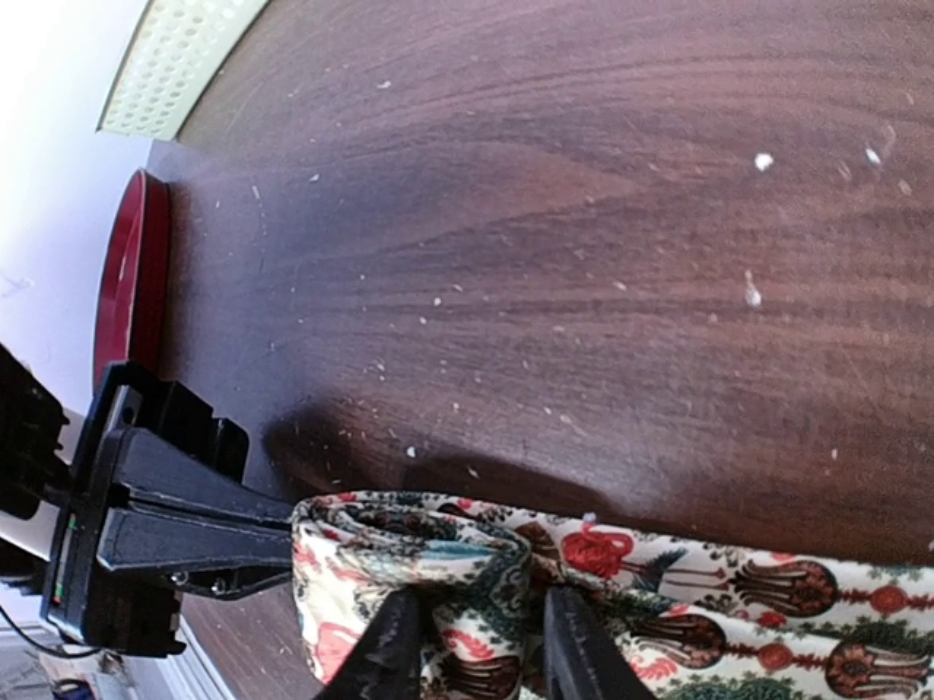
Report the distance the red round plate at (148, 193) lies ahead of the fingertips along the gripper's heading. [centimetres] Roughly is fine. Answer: 29 centimetres.
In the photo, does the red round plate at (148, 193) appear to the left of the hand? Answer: Yes.
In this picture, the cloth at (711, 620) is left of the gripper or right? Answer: Right.
